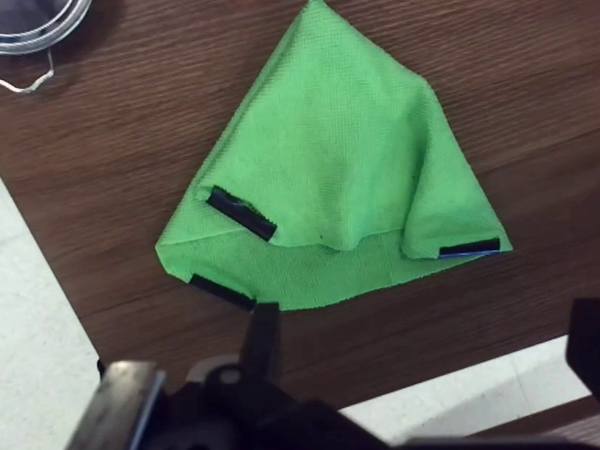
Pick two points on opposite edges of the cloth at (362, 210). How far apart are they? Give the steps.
Real size ≈ 17.5 cm
Endpoints: (227, 125), (451, 266)
Size in pixels = sqrt((451 - 227)^2 + (266 - 125)^2) = 265 px
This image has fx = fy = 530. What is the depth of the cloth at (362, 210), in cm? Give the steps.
Depth = focal length * real size / size in pixels = 530 * 17.5 / 265 = 35.0 cm
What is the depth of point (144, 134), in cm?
32.6
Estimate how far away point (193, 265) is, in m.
0.349
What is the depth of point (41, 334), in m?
1.151
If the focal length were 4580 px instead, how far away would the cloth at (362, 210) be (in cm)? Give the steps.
Depth = focal length * real size / size in pixels = 4580 * 17.5 / 265 = 302.5 cm
